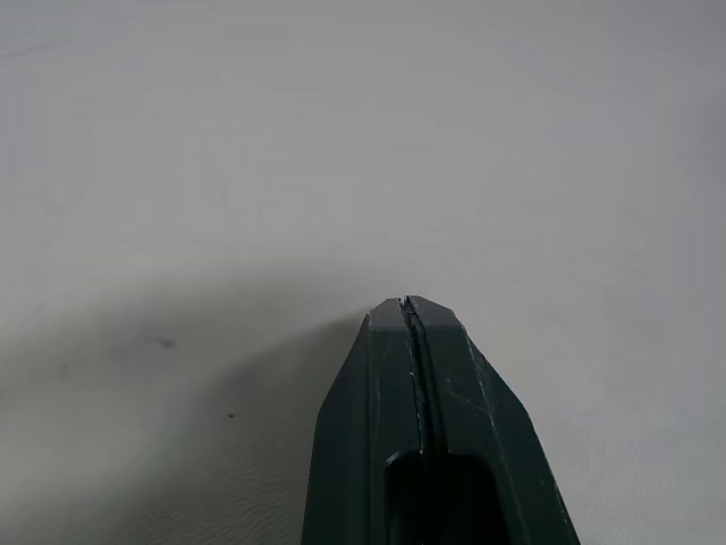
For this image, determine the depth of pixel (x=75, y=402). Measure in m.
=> 0.095 m
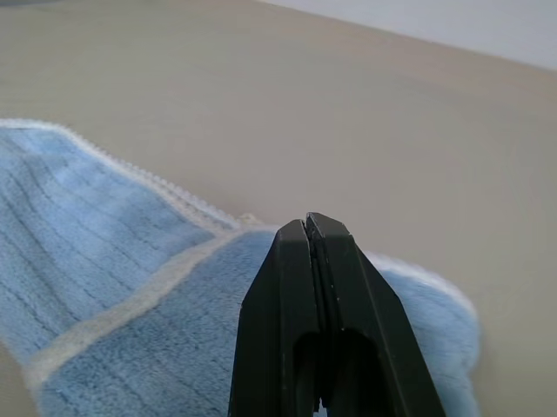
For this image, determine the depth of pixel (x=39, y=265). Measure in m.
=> 0.140 m
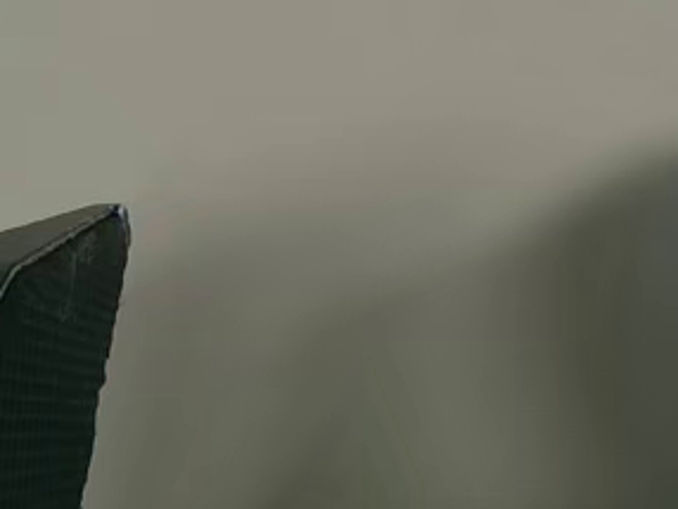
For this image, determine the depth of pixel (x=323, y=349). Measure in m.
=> 0.135 m
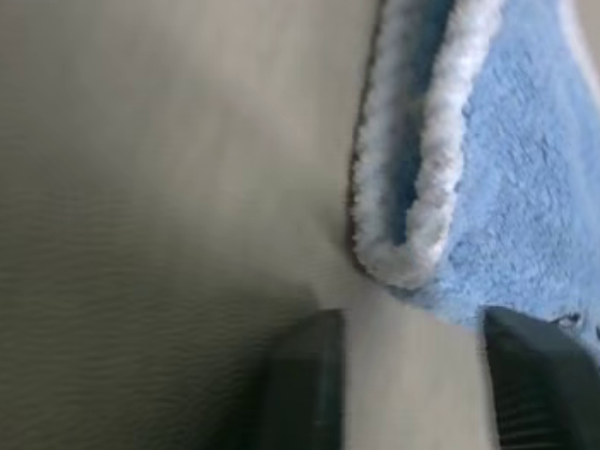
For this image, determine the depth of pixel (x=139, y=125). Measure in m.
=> 0.075 m
